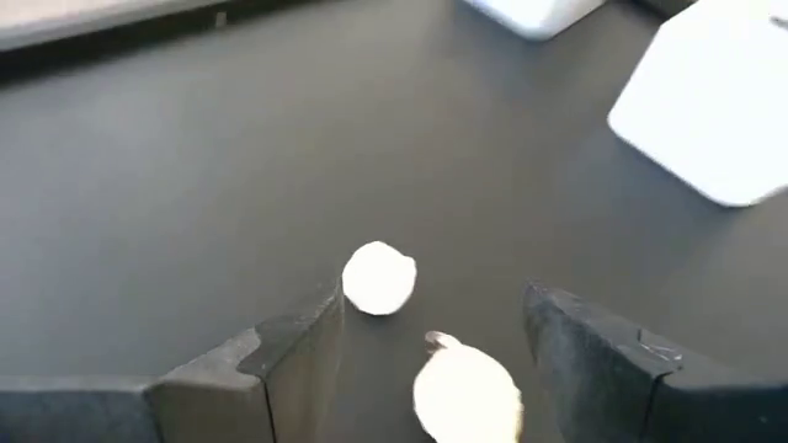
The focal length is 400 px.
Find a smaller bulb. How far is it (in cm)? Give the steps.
Location: (378, 277)
Edge pixels: (346, 263), (411, 296)
Size in pixels = √((411 − 346)² + (296 − 263)²) = 73 px
True size ≈ 3.7 cm
Distance from the camera = focal length × true size ÷ size in pixels = 400 × 3.7 ÷ 73 = 20.3 cm
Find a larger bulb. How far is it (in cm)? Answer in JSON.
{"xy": [466, 394], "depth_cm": 16.7}
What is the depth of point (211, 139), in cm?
24.6
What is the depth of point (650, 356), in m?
0.067
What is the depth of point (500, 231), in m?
0.246
